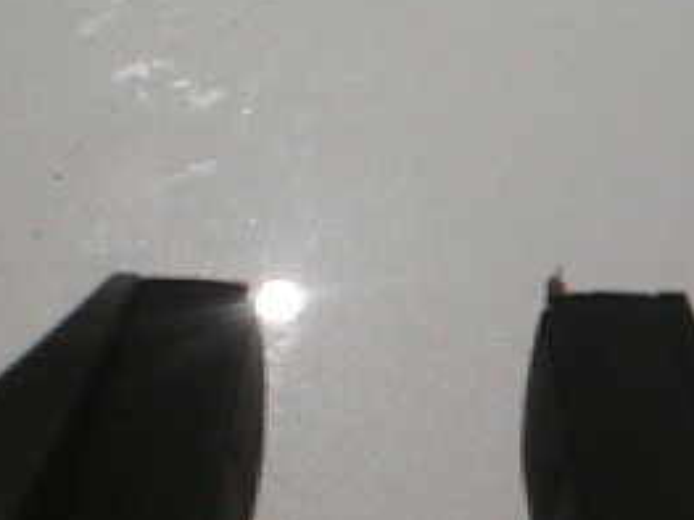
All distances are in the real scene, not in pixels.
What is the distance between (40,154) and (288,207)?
7.9cm

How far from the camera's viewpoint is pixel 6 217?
0.389 m

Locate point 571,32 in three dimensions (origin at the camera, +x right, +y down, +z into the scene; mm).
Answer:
(76, -76, 428)

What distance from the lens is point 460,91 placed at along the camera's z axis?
41.4 centimetres

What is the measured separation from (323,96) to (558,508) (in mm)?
323

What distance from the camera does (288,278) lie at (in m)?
0.378

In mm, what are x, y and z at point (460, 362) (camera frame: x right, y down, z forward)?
(31, 28, 363)

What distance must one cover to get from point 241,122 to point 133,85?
38mm

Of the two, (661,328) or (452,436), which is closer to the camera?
(661,328)

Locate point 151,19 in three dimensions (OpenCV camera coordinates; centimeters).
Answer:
(-6.6, -8.0, 43.1)

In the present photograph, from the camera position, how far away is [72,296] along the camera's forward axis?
0.375m

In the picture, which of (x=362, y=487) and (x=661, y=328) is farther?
(x=362, y=487)

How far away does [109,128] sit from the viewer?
16.02 inches

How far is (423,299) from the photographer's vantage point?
37.4 cm

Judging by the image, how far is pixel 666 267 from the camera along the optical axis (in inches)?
14.89

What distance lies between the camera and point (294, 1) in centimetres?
43.6

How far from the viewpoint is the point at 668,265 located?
379mm

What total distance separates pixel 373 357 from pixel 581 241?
72 mm

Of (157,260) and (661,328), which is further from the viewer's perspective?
(157,260)

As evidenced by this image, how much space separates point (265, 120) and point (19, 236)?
3.21 inches

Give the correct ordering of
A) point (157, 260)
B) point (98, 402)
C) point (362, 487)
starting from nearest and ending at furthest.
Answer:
point (98, 402), point (362, 487), point (157, 260)

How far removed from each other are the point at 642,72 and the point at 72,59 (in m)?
0.187

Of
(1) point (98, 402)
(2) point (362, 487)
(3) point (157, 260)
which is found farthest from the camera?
(3) point (157, 260)
